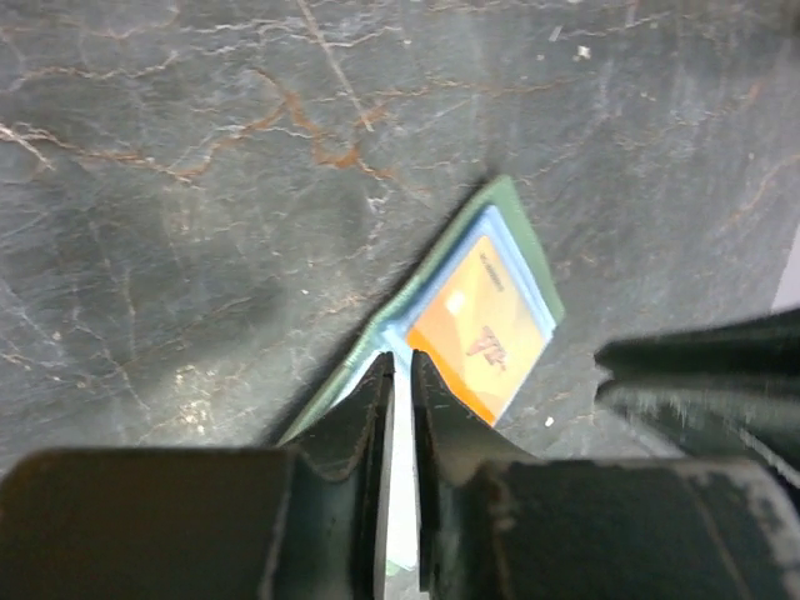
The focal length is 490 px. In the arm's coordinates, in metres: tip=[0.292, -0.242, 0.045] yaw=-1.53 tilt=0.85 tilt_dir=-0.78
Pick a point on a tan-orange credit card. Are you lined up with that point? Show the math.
Tan-orange credit card: pixel (479, 331)
Spot straight below the gripper: (337, 331)
Offset right in the picture ≈ 0.063 m
Offset up in the picture ≈ -0.014 m
Picture right, in the arm's axes = (cos(yaw), sin(yaw)) = (cos(-1.53), sin(-1.53)) = (0.041, -0.999)
Picture up, in the arm's axes = (-sin(yaw), cos(yaw)) = (0.999, 0.041)
Move = offset right × picture right + offset up × picture up = 0.063 × (0.041, -0.999) + (-0.014) × (0.999, 0.041) = (-0.011, -0.064) m
Target = tip + move = (0.292, -0.242) + (-0.011, -0.064) = (0.281, -0.306) m
Distance to move = √((-0.011)² + (-0.064)²) = 0.065 m
Lined up (within 0.02 m)? 0.065 ≥ 0.02, so no
